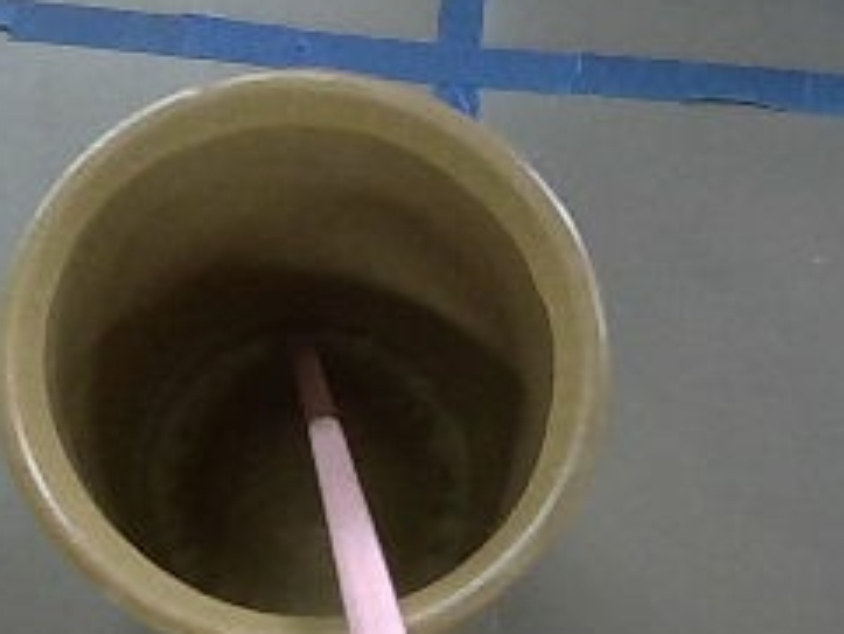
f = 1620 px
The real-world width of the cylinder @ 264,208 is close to 3.2 in.
